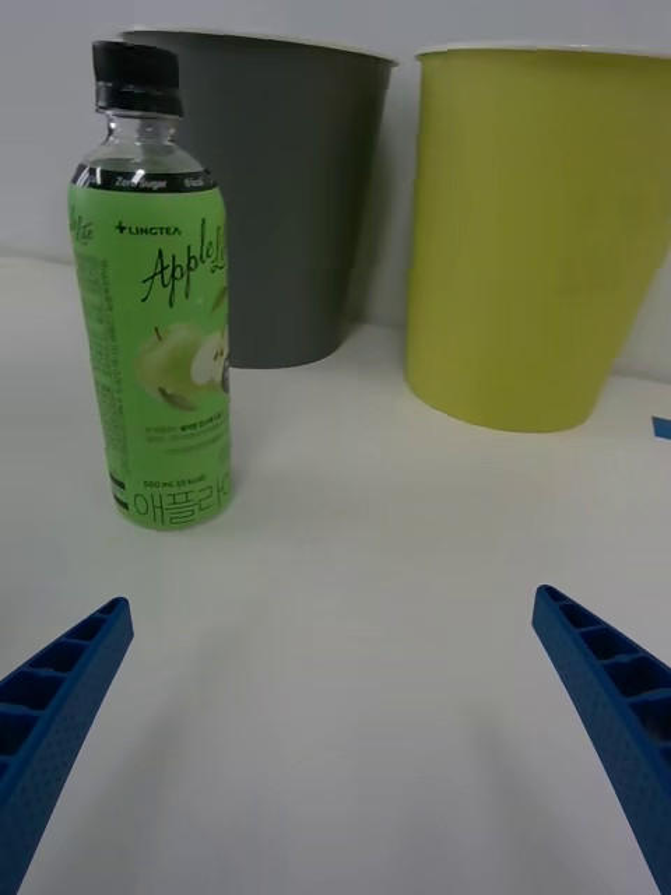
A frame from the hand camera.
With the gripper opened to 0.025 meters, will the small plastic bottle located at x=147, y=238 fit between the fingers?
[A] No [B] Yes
A
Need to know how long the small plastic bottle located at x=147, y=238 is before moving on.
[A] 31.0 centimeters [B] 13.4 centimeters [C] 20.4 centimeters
C
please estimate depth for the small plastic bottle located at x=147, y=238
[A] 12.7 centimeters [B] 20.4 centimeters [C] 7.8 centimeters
B
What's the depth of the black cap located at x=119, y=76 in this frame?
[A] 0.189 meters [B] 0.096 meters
A
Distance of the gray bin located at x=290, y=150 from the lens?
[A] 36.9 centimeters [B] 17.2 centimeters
A
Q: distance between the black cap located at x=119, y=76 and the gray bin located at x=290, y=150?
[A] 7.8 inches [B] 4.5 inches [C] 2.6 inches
A
